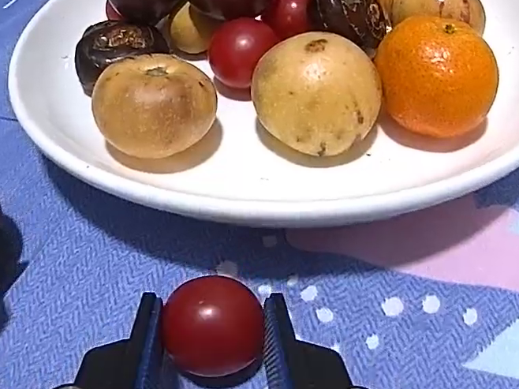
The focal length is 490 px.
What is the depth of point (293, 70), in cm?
15.4
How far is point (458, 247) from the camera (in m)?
0.15
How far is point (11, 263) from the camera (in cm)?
16.9
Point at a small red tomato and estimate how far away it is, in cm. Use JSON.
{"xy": [213, 318], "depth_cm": 11.5}
